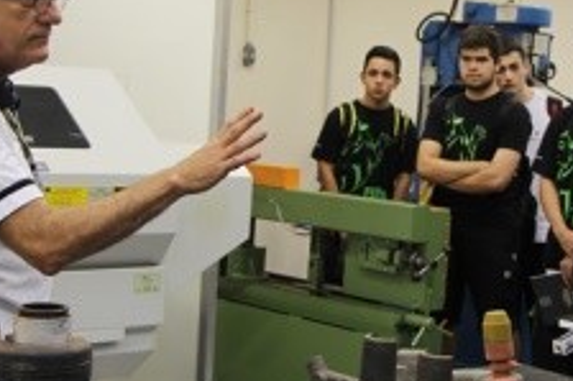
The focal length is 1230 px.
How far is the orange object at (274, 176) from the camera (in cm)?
437.1
